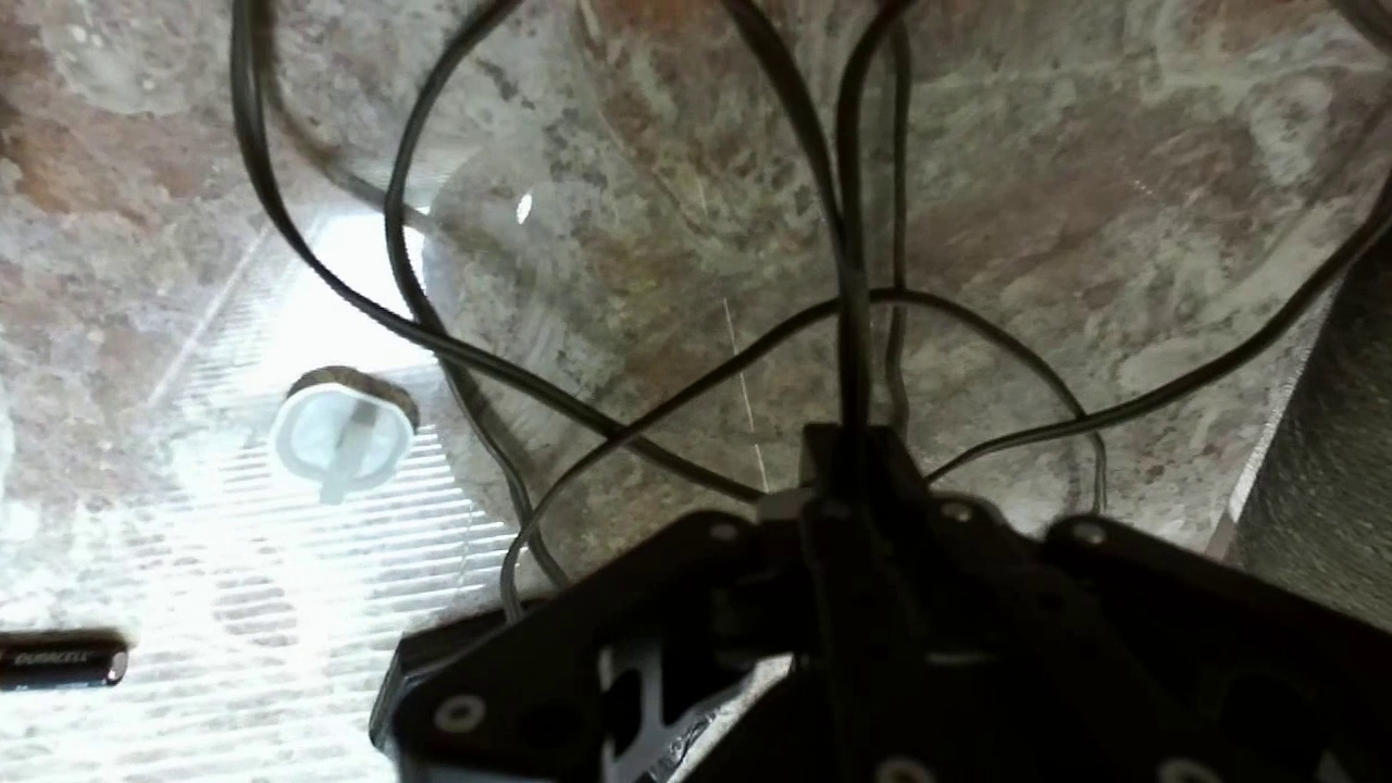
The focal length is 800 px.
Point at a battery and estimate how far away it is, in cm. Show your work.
Position in the image: (62, 659)
Endpoints: (63, 630), (66, 687)
Size in the image = sqrt((66 - 63)**2 + (687 - 630)**2) = 57 px
True size ~ 1.9 cm
Depth = focal length * true size / size in the image = 800 * 1.9 / 57 = 26.7 cm
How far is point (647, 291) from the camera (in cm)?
21.0
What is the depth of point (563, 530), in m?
0.264
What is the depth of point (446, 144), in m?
0.180
